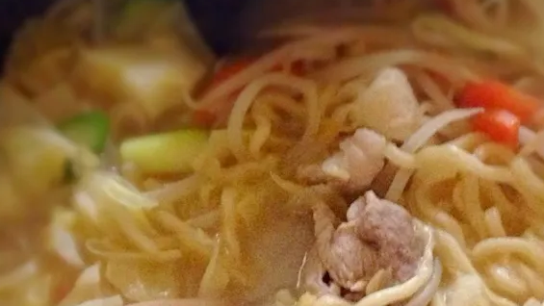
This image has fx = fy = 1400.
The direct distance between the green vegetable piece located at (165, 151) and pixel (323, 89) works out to 51 mm.
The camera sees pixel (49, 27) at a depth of 420 mm.
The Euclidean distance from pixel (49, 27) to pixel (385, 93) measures 106 mm.
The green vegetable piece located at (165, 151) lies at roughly 396 mm from the camera.
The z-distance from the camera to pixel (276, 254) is 388 mm.
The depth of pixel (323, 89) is 411 mm.
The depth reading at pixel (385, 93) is 393 mm.
